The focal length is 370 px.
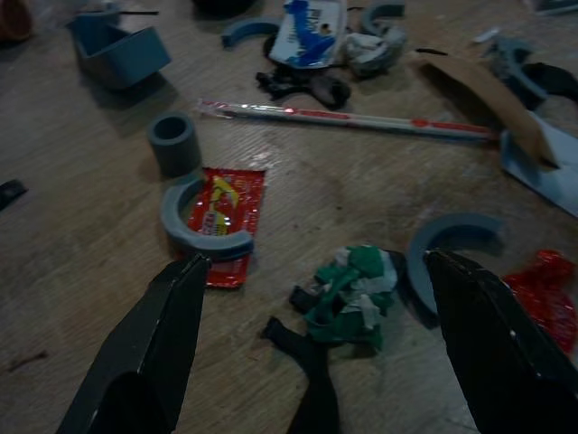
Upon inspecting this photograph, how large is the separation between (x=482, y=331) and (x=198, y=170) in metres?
0.181

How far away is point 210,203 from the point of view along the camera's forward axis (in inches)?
8.12

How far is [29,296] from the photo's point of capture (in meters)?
0.187

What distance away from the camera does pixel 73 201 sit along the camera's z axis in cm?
22.2

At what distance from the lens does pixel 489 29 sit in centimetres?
30.6

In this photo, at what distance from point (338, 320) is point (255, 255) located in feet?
0.190

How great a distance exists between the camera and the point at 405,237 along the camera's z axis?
7.66 inches

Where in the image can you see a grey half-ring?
(451, 239)

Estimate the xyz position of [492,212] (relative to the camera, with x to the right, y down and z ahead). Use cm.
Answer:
(11.1, -0.2, 20.1)

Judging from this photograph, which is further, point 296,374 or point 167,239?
point 167,239

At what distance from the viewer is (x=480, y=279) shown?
0.082 m

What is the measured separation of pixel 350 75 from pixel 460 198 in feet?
0.431

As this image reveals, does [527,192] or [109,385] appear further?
[527,192]

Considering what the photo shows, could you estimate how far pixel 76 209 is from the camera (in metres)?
0.218

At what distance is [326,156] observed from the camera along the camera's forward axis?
0.761 feet

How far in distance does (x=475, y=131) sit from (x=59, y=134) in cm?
28.4

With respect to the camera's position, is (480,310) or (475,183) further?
(475,183)

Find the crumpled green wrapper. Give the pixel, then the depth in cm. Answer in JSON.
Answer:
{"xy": [353, 294], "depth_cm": 16.1}

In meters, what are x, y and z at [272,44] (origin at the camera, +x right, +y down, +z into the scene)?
(-0.016, -0.140, 0.299)
